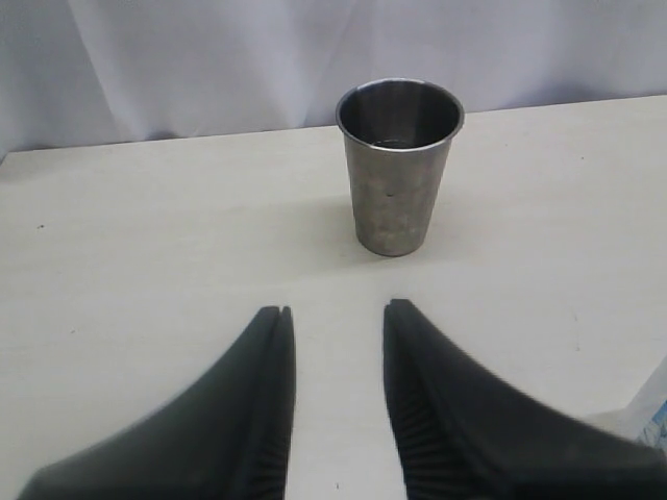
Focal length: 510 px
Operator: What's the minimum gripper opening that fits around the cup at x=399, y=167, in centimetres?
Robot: about 7.3 cm
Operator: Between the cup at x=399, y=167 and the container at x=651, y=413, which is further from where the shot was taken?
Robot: the cup
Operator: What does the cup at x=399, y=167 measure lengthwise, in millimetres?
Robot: about 135 mm
